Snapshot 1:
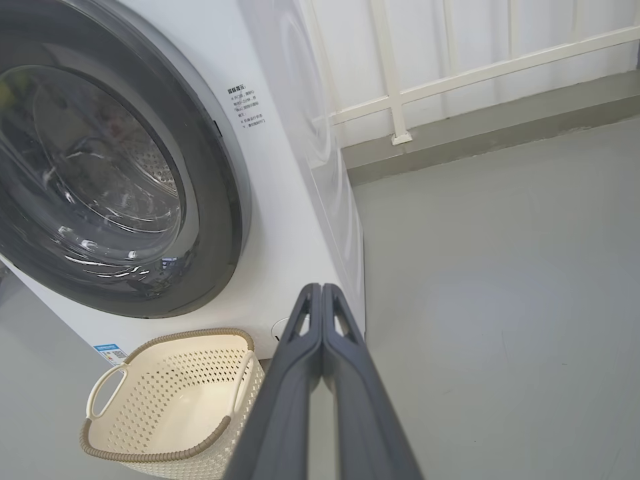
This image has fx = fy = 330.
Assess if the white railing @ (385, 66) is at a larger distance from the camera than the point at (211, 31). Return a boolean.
True
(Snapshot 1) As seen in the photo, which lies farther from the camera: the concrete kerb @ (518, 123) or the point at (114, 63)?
concrete kerb @ (518, 123)
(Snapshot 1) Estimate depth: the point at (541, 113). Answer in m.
1.067
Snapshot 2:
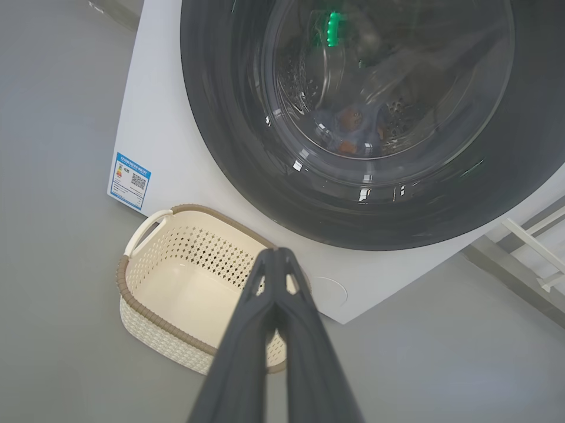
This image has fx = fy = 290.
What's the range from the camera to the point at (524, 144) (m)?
0.317
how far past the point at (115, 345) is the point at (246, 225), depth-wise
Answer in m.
0.105
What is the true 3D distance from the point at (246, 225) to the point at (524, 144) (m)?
0.410
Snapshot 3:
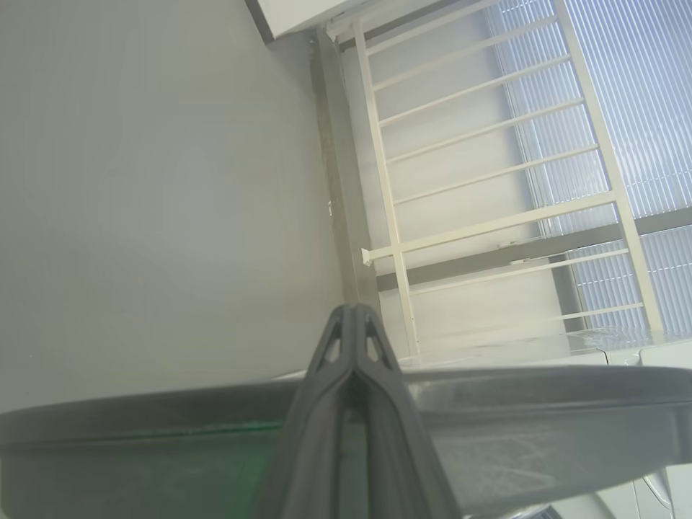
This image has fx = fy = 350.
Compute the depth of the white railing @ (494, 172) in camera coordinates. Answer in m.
1.113
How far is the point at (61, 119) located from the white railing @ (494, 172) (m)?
1.087
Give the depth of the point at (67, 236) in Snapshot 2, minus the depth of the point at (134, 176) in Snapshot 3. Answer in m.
-0.155
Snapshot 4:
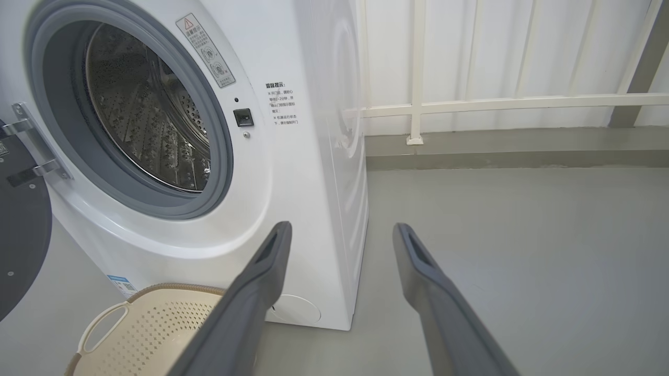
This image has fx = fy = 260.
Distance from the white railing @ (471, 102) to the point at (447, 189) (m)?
0.349
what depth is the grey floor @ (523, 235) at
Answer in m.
0.695
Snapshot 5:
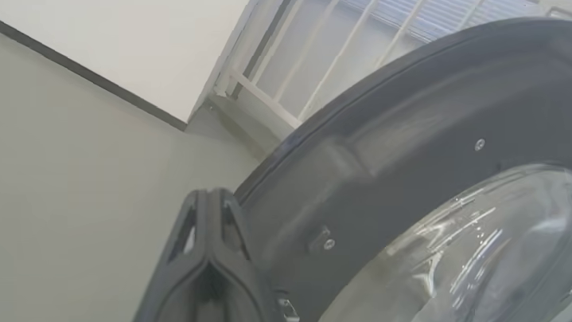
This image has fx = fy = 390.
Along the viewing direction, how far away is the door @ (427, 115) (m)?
0.194
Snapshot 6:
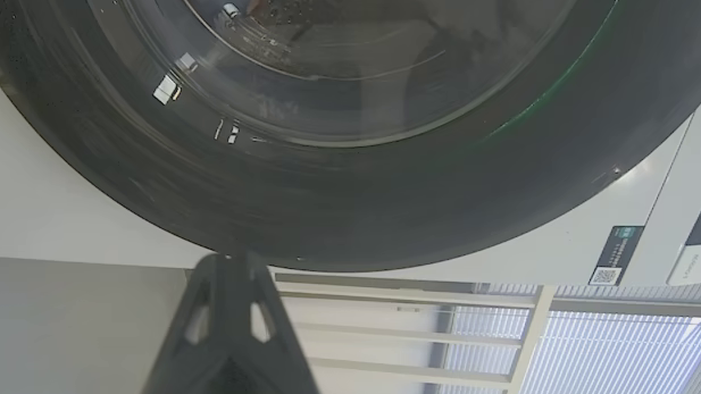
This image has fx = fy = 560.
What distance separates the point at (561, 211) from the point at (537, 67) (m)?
0.098
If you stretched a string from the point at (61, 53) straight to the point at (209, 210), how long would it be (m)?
0.145
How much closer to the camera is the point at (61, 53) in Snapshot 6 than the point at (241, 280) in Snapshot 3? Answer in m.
0.492
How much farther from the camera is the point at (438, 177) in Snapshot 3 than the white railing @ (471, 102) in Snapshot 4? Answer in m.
0.201
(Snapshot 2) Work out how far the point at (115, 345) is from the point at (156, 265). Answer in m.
0.138
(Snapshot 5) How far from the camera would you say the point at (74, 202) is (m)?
0.826
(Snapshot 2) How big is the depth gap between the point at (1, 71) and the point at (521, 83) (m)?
0.306
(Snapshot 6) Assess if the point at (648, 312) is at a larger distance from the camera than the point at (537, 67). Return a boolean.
True
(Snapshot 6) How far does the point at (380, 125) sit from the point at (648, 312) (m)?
1.412
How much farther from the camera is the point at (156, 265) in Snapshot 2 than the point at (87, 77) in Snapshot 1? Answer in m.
0.164
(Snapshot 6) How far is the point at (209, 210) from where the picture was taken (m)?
0.385
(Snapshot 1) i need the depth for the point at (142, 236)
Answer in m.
0.512
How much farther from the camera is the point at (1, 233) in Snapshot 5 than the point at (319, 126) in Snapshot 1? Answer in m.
0.102
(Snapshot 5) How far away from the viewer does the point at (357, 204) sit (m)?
0.190
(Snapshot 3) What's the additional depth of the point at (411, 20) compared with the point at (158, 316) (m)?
0.604
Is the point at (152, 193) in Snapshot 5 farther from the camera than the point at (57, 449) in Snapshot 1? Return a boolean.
True
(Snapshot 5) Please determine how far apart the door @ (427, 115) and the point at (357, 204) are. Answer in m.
0.053
